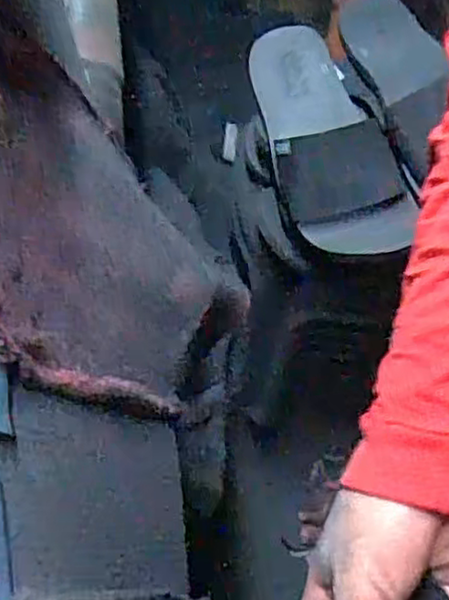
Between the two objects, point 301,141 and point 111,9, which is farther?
point 301,141

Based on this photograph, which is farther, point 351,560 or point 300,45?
point 300,45

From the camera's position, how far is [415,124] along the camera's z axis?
617mm

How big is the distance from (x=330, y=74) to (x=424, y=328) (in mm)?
432

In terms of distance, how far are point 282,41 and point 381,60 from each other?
10.2cm

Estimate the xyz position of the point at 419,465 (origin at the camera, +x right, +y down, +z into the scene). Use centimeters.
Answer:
(8.7, 7.3, 30.7)

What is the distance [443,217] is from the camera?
342mm

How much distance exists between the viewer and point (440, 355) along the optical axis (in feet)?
1.040

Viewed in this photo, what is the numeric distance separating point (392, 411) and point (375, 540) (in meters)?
0.056

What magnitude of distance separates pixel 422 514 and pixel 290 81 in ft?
1.628

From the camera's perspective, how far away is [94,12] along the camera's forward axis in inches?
15.55

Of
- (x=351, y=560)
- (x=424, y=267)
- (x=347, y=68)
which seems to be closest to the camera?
(x=351, y=560)

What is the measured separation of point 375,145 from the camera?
0.619m

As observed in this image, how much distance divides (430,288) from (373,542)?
0.395 ft

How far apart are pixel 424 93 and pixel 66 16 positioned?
376mm

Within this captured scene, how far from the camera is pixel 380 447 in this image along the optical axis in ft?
1.024

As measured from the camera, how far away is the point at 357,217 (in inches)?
24.84

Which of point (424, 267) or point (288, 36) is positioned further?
point (288, 36)

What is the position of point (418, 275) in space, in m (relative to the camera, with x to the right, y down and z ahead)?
(0.100, -0.013, 0.348)

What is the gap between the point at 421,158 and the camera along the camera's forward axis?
623 mm

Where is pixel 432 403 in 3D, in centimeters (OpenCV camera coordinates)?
(9.5, 4.7, 31.3)

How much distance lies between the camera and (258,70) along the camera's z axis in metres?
0.685

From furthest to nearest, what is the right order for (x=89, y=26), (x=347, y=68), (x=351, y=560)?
(x=347, y=68)
(x=89, y=26)
(x=351, y=560)
